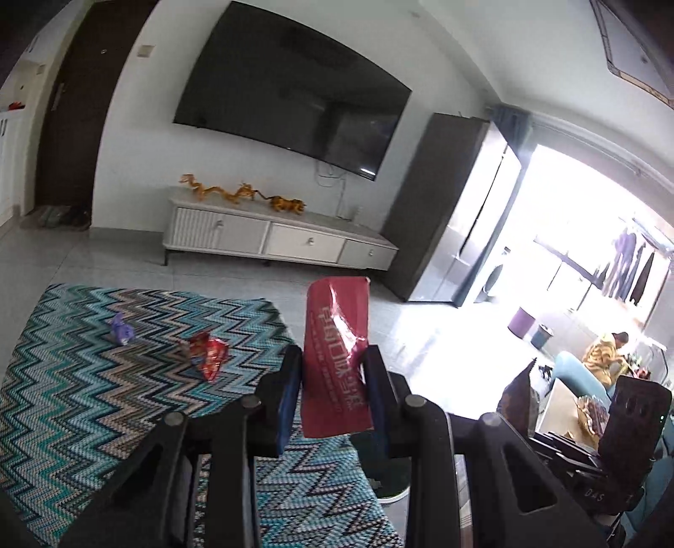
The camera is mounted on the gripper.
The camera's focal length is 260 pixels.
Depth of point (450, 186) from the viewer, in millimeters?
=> Approximately 1835 mm
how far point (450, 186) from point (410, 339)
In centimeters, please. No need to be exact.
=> Approximately 125 cm
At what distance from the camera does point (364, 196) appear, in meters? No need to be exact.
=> Approximately 2.12 m
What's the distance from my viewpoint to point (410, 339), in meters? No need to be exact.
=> Approximately 1.70 m
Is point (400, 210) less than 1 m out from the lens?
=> No
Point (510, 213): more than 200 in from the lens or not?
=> No
